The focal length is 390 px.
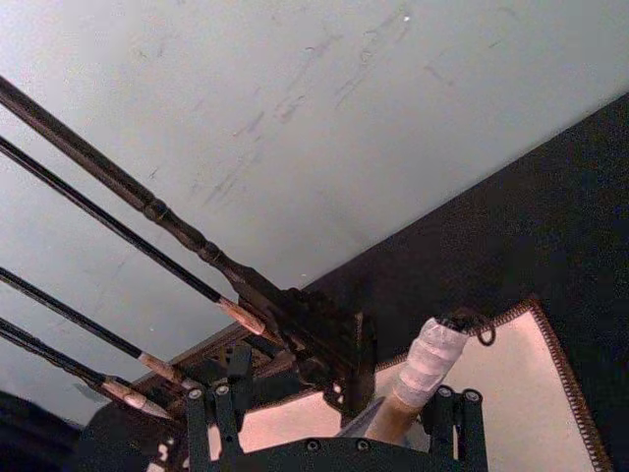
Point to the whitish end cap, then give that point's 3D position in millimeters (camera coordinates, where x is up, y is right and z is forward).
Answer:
[432, 355], at (-40, 41, 130)

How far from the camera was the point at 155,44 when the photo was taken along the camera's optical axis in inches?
12.73

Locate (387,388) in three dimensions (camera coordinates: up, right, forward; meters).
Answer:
(-0.112, 0.055, 0.283)

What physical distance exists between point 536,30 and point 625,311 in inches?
8.08

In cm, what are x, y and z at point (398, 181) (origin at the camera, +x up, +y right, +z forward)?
(5.3, 8.4, 37.6)

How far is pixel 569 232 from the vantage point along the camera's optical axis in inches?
10.00

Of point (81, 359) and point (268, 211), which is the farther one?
point (81, 359)

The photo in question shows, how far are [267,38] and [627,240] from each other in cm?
28.5

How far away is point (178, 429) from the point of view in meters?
0.418

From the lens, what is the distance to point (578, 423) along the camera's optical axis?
0.183 m

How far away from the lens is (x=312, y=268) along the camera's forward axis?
47.2cm

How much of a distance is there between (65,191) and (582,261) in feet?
1.001

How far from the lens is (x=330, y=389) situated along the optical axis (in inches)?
10.35

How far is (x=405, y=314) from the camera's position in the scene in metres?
0.322

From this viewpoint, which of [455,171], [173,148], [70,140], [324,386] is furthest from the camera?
[173,148]

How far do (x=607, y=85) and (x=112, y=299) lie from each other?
2.072ft

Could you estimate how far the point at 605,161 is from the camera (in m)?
0.267

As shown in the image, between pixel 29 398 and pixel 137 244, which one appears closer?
pixel 137 244
